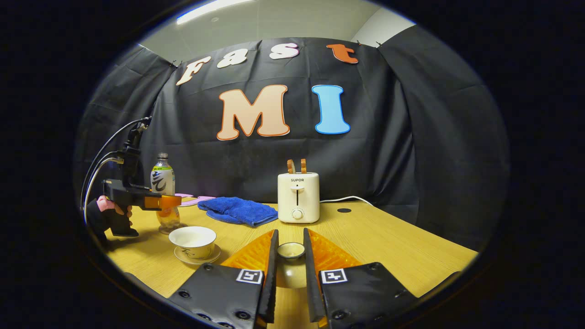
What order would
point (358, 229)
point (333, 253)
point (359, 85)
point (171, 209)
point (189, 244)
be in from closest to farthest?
1. point (333, 253)
2. point (189, 244)
3. point (171, 209)
4. point (358, 229)
5. point (359, 85)

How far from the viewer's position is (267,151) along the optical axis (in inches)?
28.05

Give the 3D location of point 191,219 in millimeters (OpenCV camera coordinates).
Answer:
(-358, 206, 398)

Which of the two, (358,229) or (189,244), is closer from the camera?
(189,244)

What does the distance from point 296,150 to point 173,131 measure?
0.88 meters

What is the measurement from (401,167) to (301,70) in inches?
32.38

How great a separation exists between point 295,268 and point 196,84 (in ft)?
3.96

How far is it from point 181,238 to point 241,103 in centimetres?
74.0

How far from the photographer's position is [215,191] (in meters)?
0.76

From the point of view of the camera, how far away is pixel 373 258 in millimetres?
200

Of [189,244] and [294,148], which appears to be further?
[294,148]

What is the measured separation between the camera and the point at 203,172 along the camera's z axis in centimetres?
75.4

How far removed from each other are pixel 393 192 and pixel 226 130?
0.97 metres

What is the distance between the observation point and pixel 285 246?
117 millimetres

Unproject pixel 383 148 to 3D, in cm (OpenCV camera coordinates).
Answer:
(47.2, -11.5, 64.1)

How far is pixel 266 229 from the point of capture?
392mm

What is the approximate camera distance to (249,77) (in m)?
0.68

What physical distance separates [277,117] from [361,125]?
43.1 centimetres

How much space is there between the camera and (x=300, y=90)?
669 mm

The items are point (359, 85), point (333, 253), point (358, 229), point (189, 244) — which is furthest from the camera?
point (359, 85)

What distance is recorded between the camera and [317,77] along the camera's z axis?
0.66m

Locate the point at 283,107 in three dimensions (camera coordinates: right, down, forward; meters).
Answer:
(-0.043, -0.351, 0.681)

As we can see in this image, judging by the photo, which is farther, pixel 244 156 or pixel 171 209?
pixel 244 156
